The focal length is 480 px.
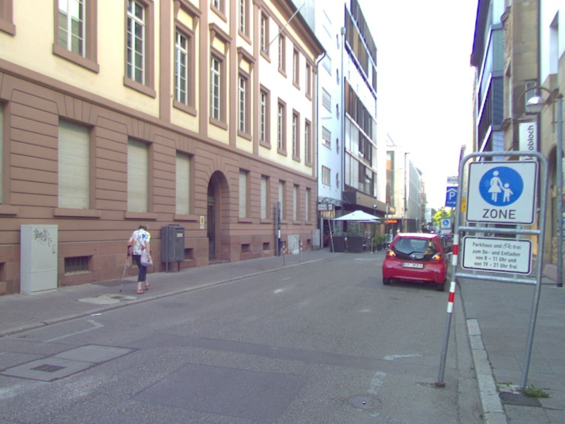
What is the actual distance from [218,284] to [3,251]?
18.7 ft

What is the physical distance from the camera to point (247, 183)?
2264 centimetres

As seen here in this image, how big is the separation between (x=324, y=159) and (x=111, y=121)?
2496 cm

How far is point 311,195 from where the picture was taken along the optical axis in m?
32.9

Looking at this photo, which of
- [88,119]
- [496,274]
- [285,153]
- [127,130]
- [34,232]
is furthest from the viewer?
[285,153]

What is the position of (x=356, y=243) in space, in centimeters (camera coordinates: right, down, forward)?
(458, 192, 3066)

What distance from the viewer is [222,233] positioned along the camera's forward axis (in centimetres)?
2041

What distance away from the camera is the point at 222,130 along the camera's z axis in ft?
65.2

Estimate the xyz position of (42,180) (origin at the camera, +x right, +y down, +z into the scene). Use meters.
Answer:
(-5.45, -0.70, 10.55)

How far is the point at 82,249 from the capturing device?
1169 cm

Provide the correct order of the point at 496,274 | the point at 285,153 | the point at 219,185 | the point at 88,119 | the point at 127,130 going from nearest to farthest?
the point at 88,119 < the point at 127,130 < the point at 496,274 < the point at 219,185 < the point at 285,153

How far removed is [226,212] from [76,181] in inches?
354

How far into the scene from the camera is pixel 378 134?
209 feet

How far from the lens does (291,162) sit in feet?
94.6

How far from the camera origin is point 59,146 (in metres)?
11.2

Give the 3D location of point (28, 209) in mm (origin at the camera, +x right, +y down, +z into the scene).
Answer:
(-5579, -55, 10157)

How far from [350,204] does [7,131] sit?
33985 mm

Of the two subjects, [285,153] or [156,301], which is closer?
[156,301]

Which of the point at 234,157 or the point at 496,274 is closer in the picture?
the point at 496,274

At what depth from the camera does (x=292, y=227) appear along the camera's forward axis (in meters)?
28.6

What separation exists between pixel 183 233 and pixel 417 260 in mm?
7173

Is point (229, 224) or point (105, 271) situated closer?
point (105, 271)

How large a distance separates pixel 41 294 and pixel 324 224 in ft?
90.8
